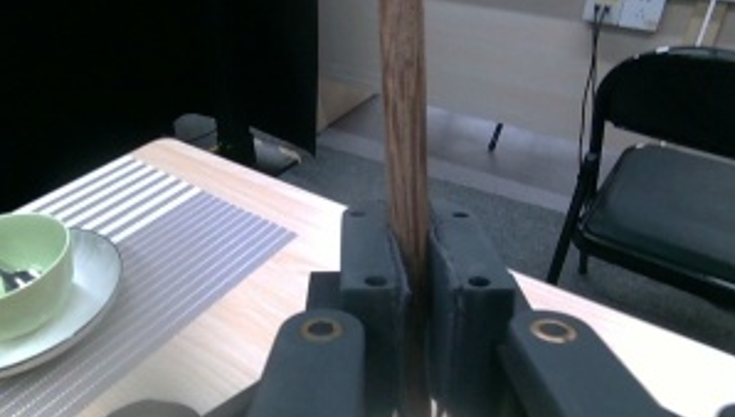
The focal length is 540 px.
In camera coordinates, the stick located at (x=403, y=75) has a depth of 8.9 cm.
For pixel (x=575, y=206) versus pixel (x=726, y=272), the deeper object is pixel (x=575, y=206).
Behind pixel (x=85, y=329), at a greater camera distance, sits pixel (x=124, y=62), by 119.5 cm.
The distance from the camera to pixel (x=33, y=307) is 41.9 cm.
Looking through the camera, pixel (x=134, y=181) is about 65.4 cm away.
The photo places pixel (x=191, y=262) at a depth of 52.8 cm.
